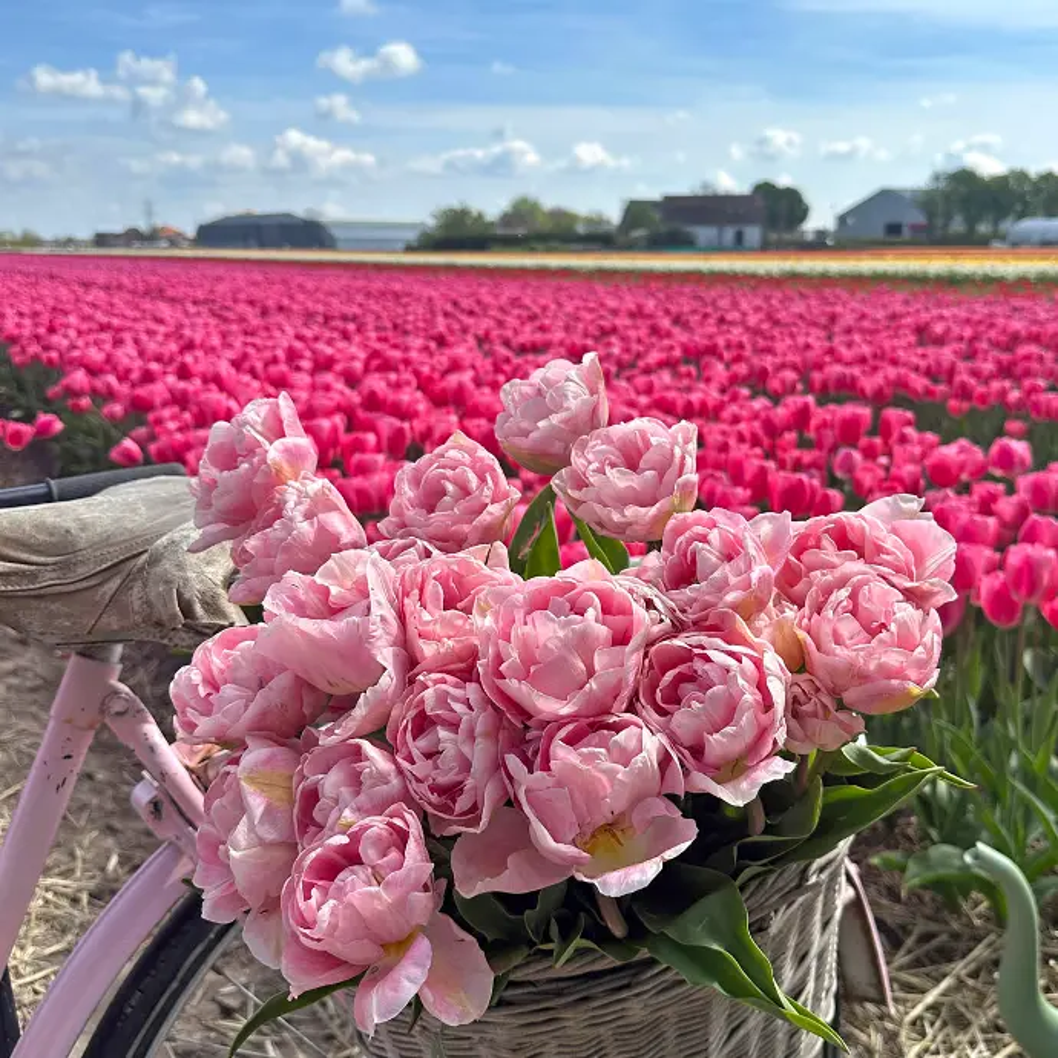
Planning a pinch grasp: is the pink tulip at (581,813) narrower than the 4 cm finger gap? Answer in JSON.
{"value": false}

Is the pink tulip petal at (503,859) more than 2 cm in width? Answer in JSON.
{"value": true}

What would you say the width of the bouquet of pink tulip at (540,704) is in cm? Round it. Answer in JSON.
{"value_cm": 40}

